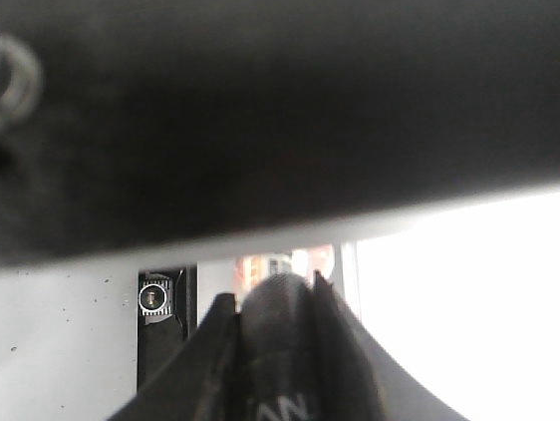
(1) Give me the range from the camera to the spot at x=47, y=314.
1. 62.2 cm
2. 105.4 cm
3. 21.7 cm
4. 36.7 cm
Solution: 1.
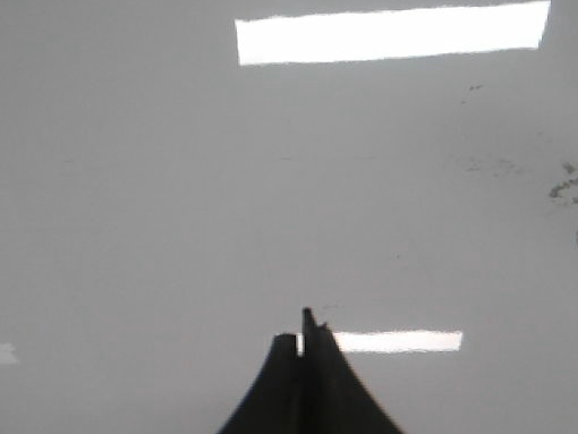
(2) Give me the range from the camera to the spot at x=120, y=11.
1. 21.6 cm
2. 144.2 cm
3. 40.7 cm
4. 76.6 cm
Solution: 3.
